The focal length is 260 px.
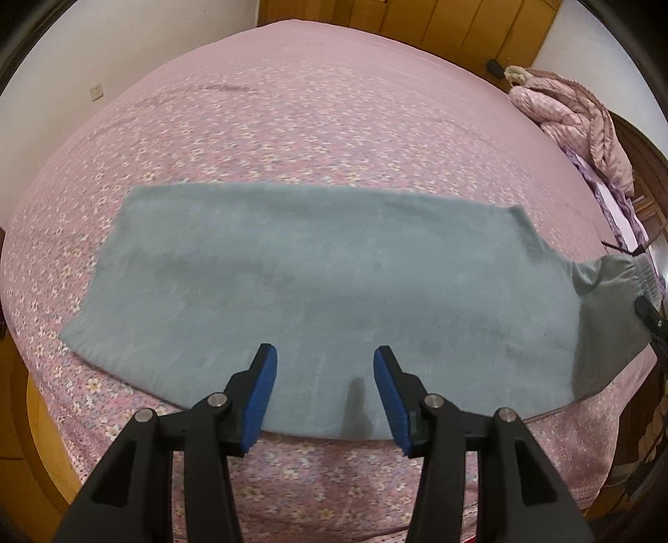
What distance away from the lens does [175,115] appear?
0.706ft

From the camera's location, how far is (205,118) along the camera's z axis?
0.218m

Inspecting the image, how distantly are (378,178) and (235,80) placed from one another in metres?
0.282

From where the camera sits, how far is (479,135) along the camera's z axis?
1.143ft

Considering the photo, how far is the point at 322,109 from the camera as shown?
0.259m

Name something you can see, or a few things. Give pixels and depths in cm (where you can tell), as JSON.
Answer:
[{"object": "pink quilted blanket", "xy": [576, 121]}, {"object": "bed", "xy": [292, 105], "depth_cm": 25.4}]

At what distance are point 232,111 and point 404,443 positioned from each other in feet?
1.059

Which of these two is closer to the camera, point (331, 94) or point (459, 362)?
point (459, 362)

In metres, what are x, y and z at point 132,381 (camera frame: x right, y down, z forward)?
(-0.109, 0.055, 0.105)

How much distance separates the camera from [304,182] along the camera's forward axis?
0.195m

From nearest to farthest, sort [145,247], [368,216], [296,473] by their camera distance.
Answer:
[296,473] < [145,247] < [368,216]

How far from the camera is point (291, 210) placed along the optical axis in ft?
0.582

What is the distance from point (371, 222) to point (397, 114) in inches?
9.10

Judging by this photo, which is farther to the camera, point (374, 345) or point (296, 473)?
point (374, 345)

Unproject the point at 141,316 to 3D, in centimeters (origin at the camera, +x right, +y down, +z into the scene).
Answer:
(-10.8, 1.9, 12.0)

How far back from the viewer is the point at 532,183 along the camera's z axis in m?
0.328

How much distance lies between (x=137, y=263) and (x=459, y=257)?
9.47 inches

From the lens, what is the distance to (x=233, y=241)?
0.516ft
